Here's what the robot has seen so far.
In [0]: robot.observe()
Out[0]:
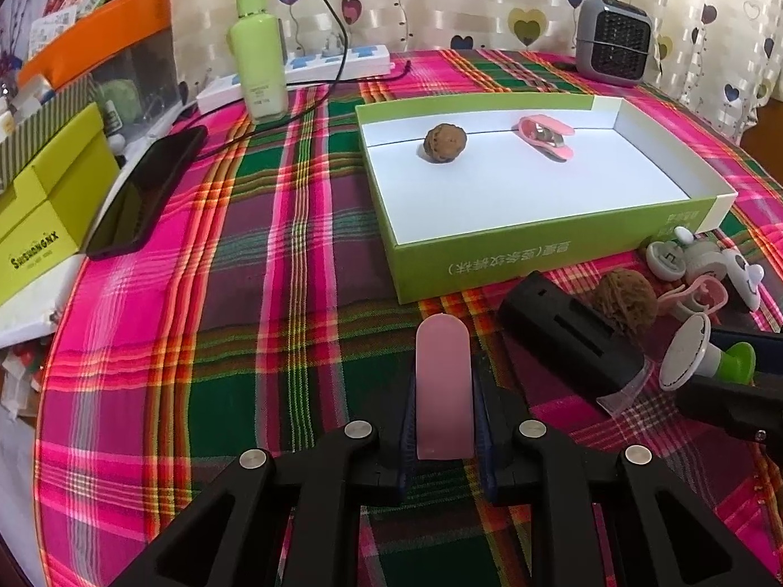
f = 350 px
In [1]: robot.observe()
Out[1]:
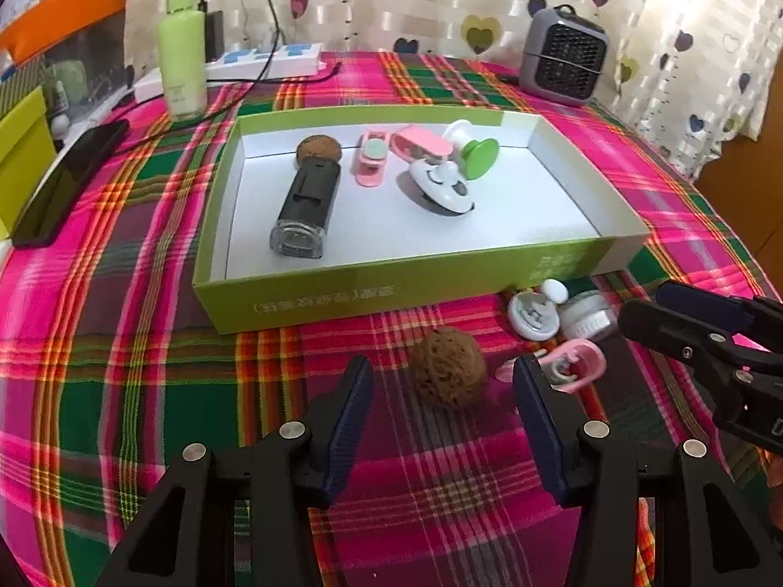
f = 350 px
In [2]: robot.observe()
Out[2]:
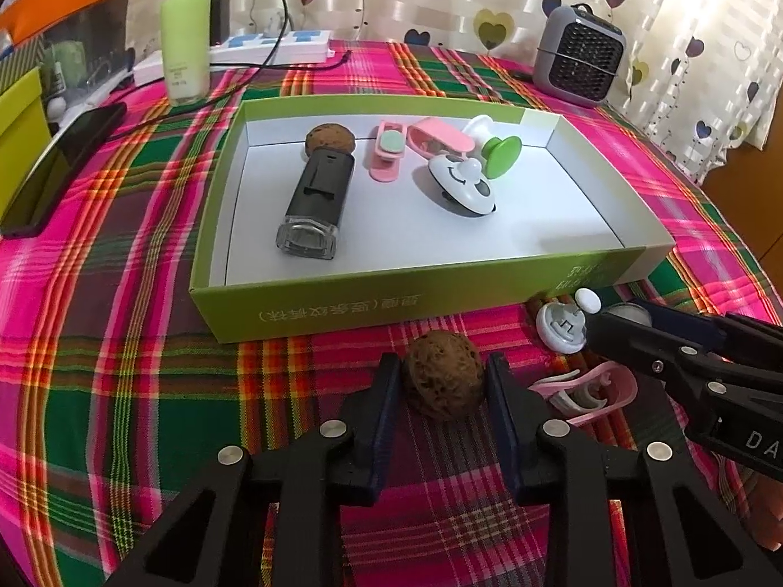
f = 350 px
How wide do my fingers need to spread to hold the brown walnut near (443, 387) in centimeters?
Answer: 2.6 centimeters
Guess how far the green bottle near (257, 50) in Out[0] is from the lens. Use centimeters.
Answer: 23.0 centimeters
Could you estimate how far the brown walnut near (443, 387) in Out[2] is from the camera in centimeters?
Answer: 10.4 centimeters
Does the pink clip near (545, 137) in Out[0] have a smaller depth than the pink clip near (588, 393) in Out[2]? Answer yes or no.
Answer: No
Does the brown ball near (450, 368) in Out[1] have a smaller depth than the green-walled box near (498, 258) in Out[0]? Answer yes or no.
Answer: Yes
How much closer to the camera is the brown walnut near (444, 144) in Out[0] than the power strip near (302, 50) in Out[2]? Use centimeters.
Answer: 9.0 centimeters
